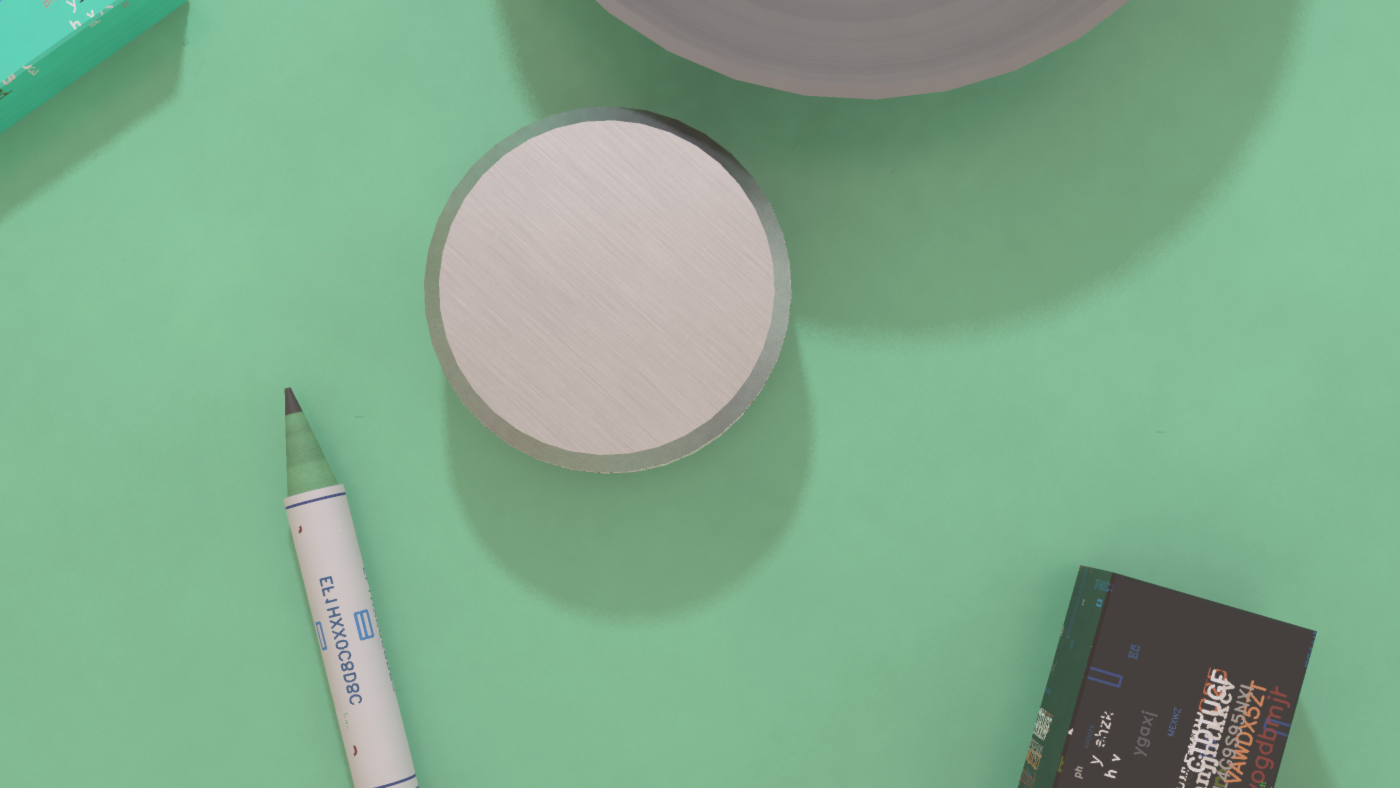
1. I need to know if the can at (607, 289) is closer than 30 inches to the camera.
yes
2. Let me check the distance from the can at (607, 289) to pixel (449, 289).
1.4 inches
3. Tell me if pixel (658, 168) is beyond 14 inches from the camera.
yes
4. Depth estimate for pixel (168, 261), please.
19.6 inches
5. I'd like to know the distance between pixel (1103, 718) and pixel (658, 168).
6.3 inches
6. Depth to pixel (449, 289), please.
18.2 inches
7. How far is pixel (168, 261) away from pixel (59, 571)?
3.2 inches
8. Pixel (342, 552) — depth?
19.0 inches
